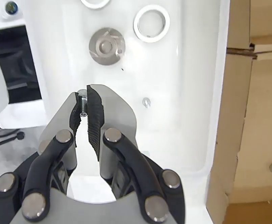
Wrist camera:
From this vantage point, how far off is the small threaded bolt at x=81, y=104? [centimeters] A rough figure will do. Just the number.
12
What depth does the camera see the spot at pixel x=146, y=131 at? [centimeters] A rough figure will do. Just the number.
31
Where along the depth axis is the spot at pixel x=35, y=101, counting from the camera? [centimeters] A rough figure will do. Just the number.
61
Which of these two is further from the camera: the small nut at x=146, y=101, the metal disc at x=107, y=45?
small nut
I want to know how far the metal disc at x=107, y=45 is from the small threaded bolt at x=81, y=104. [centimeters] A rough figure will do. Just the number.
14
